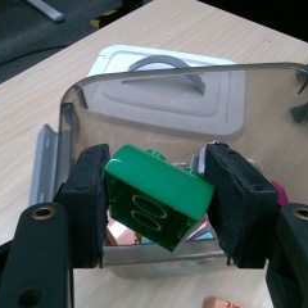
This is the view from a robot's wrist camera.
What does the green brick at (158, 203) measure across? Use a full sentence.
The true width of the green brick at (158, 203) is 1.3 inches.

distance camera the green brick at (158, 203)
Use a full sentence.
Judging by eye, the green brick at (158, 203) is 3.5 inches from the camera.

